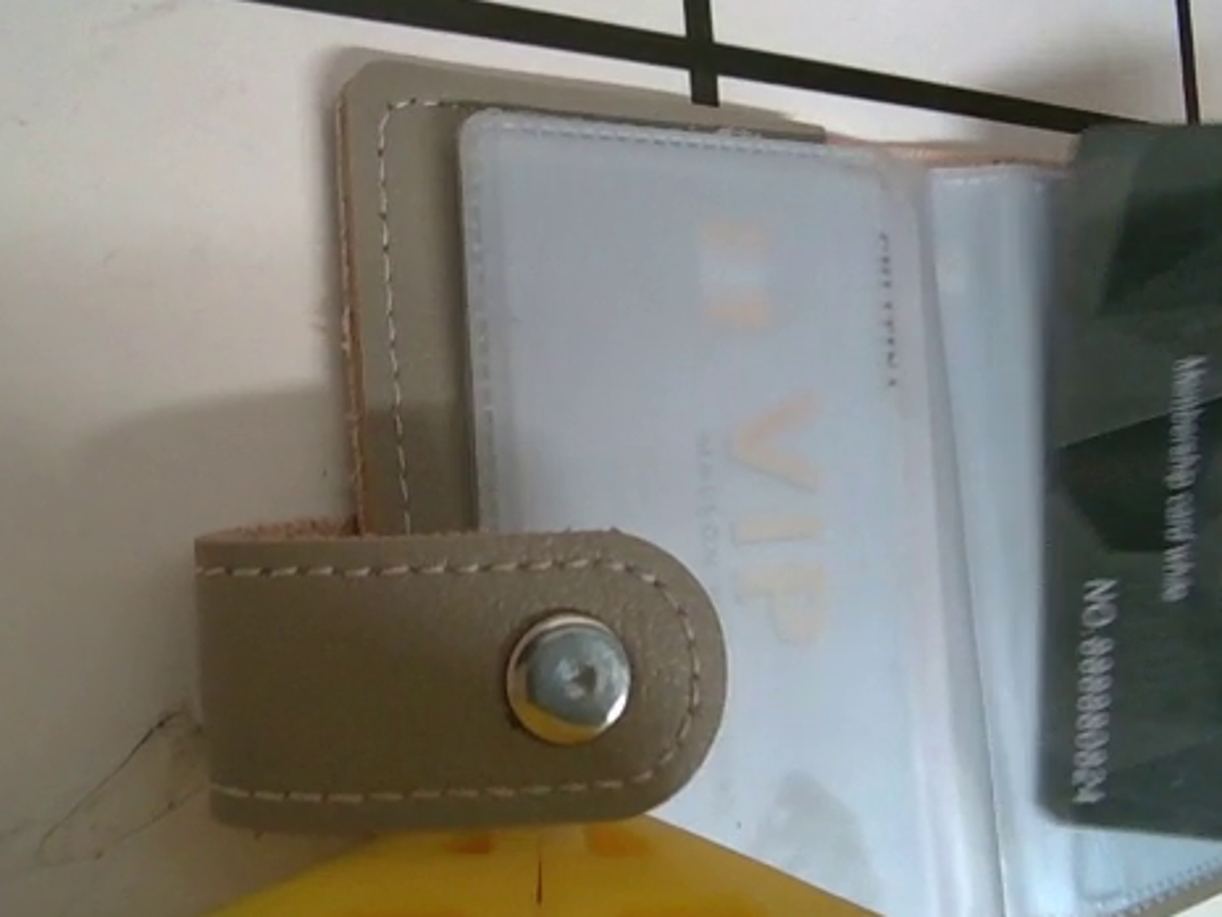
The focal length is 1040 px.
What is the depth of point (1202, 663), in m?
0.123
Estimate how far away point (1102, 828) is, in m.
0.126
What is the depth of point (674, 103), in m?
0.115
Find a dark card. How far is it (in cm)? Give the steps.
Pixel: (1215, 587)
Endpoints: (1204, 130), (1204, 839)
Size in the image = 839 − 130 = 709 px
Real size ≈ 8.7 cm
Depth = focal length × real size ÷ size in the image = 1040 × 8.7 ÷ 709 = 12.8 cm
